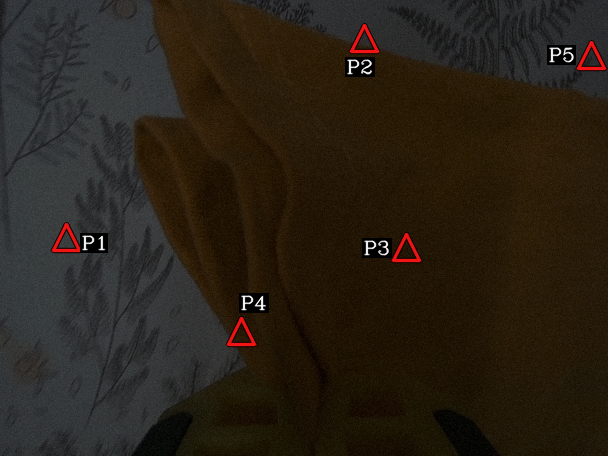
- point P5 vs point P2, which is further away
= point P5
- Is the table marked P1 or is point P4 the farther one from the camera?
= table marked P1
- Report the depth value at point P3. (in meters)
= 0.141
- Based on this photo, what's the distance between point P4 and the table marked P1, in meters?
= 0.094
